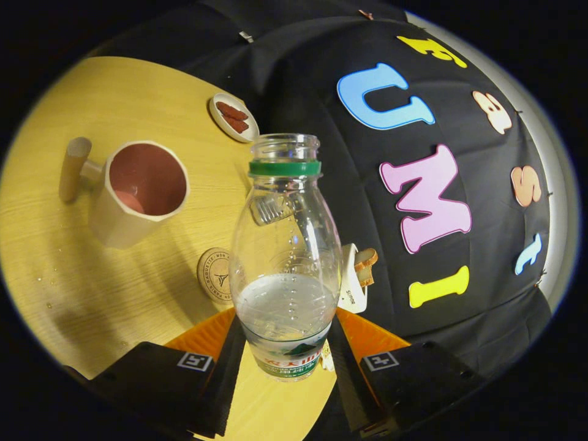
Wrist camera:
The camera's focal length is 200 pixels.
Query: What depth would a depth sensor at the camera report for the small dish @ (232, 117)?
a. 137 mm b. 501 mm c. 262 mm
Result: b. 501 mm
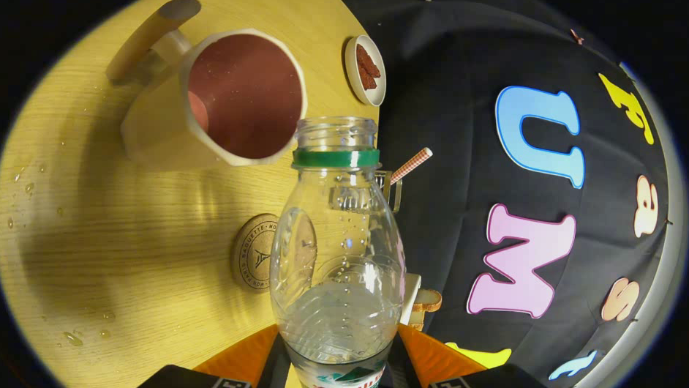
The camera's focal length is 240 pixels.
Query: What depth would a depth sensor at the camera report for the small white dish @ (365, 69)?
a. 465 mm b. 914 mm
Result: a. 465 mm
